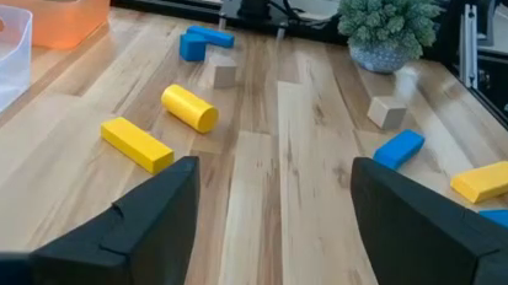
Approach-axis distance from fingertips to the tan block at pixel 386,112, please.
35.2cm
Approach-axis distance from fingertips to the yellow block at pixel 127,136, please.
23.8cm
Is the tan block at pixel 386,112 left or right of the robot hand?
right
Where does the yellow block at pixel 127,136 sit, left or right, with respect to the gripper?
left
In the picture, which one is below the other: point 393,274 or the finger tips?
point 393,274
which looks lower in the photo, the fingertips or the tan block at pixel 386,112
the fingertips
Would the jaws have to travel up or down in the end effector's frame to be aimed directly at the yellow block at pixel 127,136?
down
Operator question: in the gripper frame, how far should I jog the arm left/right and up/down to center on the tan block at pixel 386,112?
right: 15.7cm and down: 11.2cm
